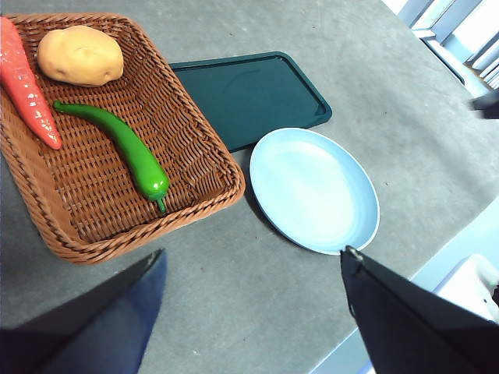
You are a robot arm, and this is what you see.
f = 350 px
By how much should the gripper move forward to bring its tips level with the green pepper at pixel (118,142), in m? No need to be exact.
0.26 meters.

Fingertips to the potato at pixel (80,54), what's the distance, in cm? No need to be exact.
37 centimeters.

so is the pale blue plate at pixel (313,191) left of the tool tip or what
Nope.

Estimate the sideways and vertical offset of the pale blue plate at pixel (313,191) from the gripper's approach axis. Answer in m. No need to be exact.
0.08 meters right and 0.11 meters down.

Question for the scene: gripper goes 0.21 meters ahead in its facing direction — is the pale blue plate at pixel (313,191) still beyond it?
Yep.

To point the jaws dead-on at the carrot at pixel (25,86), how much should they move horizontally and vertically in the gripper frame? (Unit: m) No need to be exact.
0.23 meters left and 0.04 meters up.

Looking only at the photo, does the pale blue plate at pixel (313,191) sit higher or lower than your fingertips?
Higher.

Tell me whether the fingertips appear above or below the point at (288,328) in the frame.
Above.

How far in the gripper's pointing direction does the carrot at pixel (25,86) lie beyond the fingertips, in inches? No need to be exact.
10 inches.

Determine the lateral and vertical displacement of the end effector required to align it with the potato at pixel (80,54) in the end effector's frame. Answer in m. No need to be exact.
0.19 meters left and 0.07 meters up.

